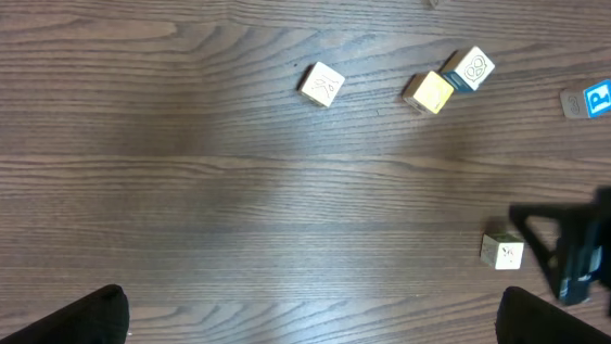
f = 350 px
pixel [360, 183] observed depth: 37 cm
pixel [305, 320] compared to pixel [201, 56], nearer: pixel [201, 56]
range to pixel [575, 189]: 40 cm
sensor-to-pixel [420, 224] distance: 39 cm
